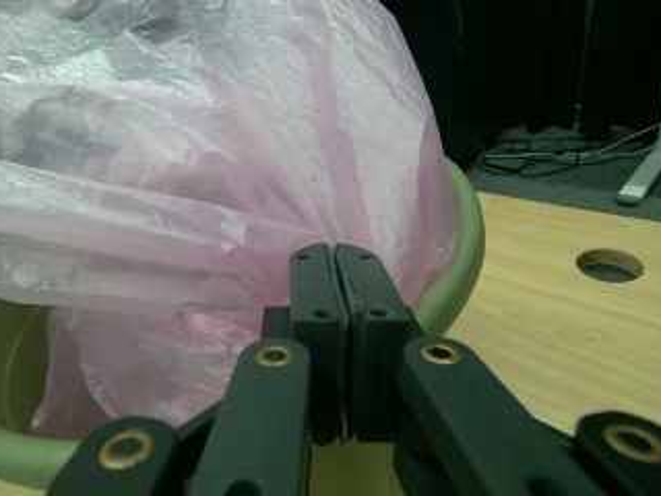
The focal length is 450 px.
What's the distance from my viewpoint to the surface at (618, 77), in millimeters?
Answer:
1862 millimeters.
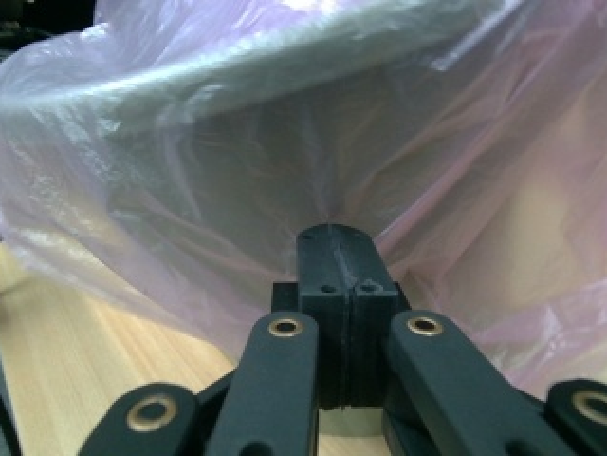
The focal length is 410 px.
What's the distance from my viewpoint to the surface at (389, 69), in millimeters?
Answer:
91 millimeters.
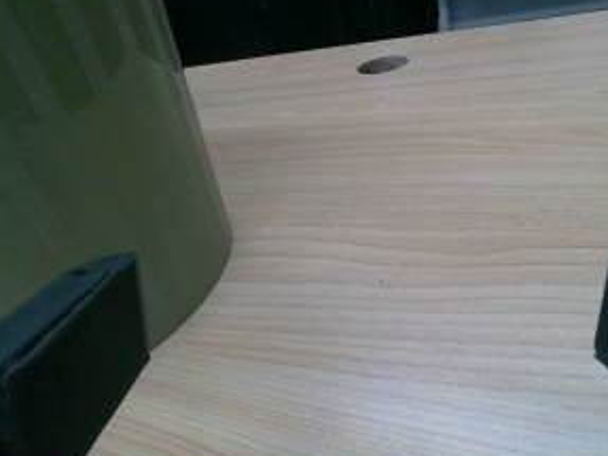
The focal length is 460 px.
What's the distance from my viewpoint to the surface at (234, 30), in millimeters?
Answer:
1629 millimeters.
